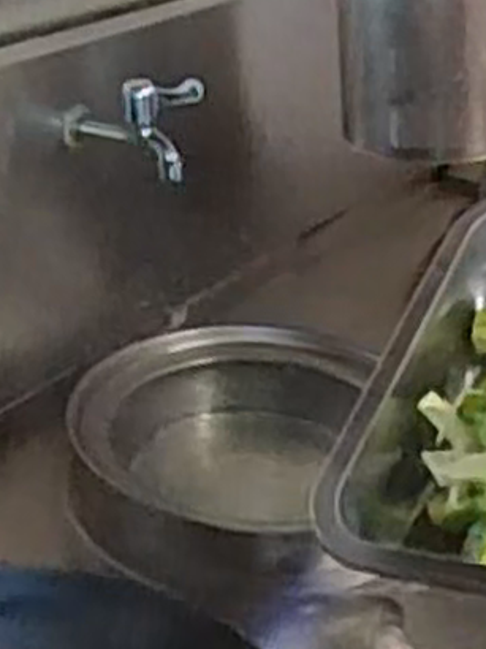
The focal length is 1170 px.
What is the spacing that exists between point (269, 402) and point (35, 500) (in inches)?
9.13

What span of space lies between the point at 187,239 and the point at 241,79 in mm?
193

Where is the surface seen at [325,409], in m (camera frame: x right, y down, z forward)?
(0.075, 0.077, 1.108)

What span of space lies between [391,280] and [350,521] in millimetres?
1050

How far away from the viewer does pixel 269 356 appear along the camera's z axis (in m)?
1.144

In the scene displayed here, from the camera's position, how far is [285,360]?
114.2cm

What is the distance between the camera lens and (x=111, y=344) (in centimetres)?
114.8

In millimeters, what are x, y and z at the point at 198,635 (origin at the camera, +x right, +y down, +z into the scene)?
(-26, 172, 672)

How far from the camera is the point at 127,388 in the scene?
3.530 feet

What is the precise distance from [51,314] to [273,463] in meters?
0.262

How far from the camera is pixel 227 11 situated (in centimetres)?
120.6

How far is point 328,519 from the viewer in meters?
0.521

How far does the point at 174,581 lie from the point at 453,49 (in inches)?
19.34

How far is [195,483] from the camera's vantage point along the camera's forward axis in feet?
3.246

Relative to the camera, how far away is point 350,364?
3.732 feet

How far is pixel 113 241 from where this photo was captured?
128.1cm

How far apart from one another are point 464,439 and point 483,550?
61mm

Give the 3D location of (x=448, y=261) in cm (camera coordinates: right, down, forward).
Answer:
(11.2, -3.5, 65.5)
